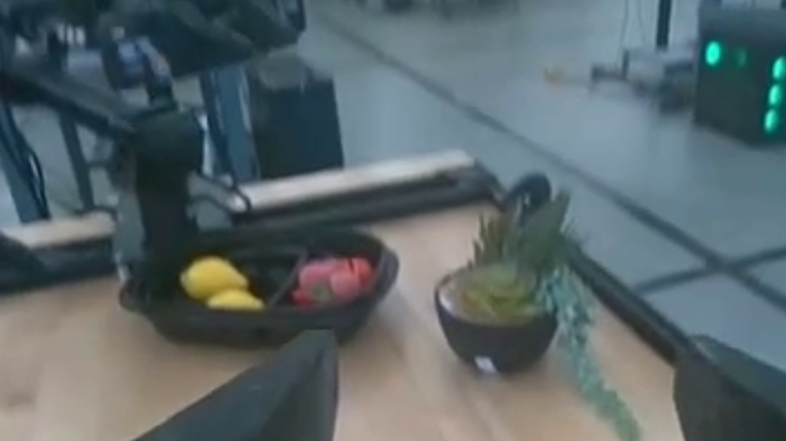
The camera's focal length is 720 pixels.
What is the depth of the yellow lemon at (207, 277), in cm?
63.3
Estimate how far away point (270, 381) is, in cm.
8.8
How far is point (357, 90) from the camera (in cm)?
448.6
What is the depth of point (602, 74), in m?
4.599
